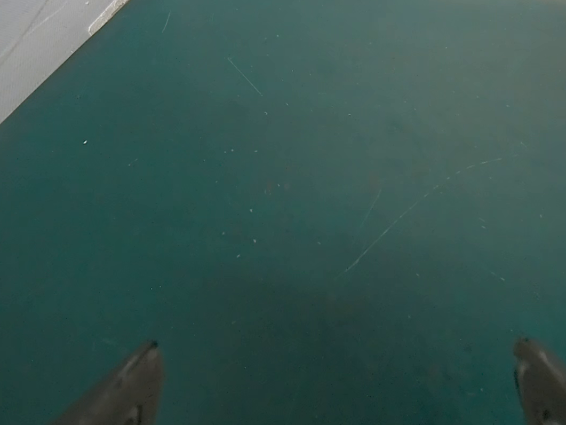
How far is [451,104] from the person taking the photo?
23.5 cm

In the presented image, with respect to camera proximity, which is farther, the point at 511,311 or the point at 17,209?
the point at 17,209

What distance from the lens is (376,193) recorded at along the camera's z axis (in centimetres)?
20.5

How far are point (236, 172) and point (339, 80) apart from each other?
0.105 m

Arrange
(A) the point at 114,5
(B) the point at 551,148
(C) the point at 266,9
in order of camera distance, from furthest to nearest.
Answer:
(A) the point at 114,5 > (C) the point at 266,9 > (B) the point at 551,148

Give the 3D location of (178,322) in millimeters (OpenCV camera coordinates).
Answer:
(-47, 46, 184)

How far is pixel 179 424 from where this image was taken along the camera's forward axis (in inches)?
6.45

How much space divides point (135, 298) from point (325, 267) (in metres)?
0.093

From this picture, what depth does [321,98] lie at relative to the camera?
251 millimetres

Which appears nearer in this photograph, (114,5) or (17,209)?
(17,209)

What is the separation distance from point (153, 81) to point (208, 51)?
49 millimetres

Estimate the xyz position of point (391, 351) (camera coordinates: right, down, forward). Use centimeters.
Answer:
(5.0, 5.8, 16.4)

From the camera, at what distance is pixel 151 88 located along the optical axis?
0.276 m

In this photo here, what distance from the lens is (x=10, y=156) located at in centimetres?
25.8

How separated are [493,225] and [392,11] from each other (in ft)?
0.714

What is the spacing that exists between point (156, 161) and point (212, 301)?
0.097 metres

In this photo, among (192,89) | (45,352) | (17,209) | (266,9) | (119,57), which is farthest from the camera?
(266,9)

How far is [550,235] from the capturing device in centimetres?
17.9

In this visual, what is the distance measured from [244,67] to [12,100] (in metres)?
0.185

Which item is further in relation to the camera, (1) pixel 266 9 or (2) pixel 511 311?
(1) pixel 266 9

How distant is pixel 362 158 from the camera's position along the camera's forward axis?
0.720 feet

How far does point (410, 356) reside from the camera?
16.2 centimetres

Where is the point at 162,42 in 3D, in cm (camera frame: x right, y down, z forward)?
(-10.0, -13.5, 30.9)
